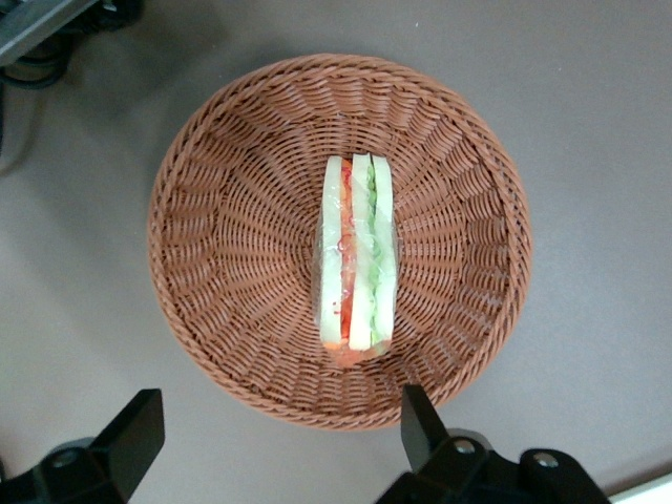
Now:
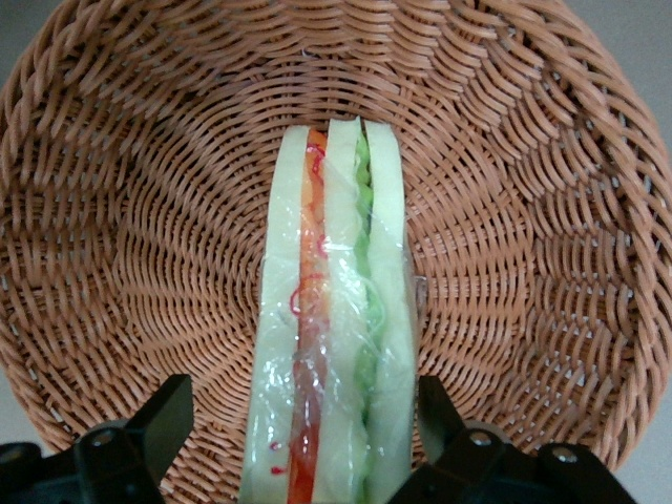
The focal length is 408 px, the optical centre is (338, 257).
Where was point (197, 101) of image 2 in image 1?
[274, 138]
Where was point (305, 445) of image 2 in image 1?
[346, 306]
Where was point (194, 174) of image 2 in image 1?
[270, 181]
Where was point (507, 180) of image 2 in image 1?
[451, 188]
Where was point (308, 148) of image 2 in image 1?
[342, 170]
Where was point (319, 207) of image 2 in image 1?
[349, 201]
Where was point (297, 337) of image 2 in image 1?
[341, 260]
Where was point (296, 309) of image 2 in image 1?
[340, 248]
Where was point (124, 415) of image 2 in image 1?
[218, 327]
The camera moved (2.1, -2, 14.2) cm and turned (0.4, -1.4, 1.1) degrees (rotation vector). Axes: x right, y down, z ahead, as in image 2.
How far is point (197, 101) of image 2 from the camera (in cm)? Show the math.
Match in image 1: (274, 138)
Lens distortion: small
Without the rotation = (274, 138) rotated by (-0.4, 1.4, -1.1) degrees = (282, 143)
Parallax in x = 282 - 197 = 85 px
Pixels from centre = 282 - 338 = -56 px
Depth = (focal length · move right - pixels from centre · move ahead) / parallax = (408 · 2.1 - (-56) · 14.2) / 85 = (856.8 - (-795.2)) / 85 = 1652 / 85 = 19.4 cm
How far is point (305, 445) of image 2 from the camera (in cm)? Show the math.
Match in image 1: (346, 306)
Lens distortion: small
Without the rotation = (346, 306) rotated by (-0.4, 1.4, -1.1) degrees = (357, 309)
Parallax in y = 309 - 445 = -136 px
Pixels from centre = 309 - 257 = 52 px
Depth = (focal length · move down - pixels from centre · move ahead) / parallax = (408 · (-2) - 52 · 14.2) / (-136) = (-816 - 738.4) / (-136) = -1554.4 / (-136) = 11.4 cm
